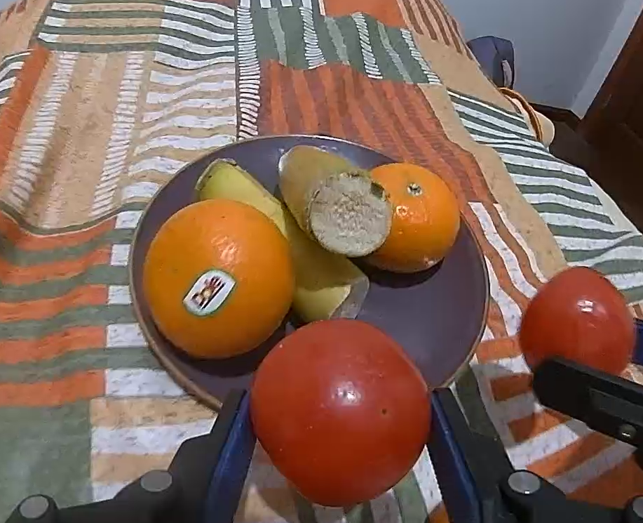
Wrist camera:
Prompt: Tell me the distance from the viewpoint to point <240, 338>. No need to be exact.
Response: 163 mm

Prompt: whats closer to the camera point <619, 492> or point <322, 131>
Response: Point <619, 492>

Prompt: Looking at this photo, what's the depth of point <207, 422>? No need to be exact.
Response: 174 mm

Prompt: Relative to the camera, is point <576, 107> farther off than point <96, 123>? Yes or no?
Response: Yes

Prompt: What is the depth value of point <172, 517>? No need to be exact.
Response: 68 mm

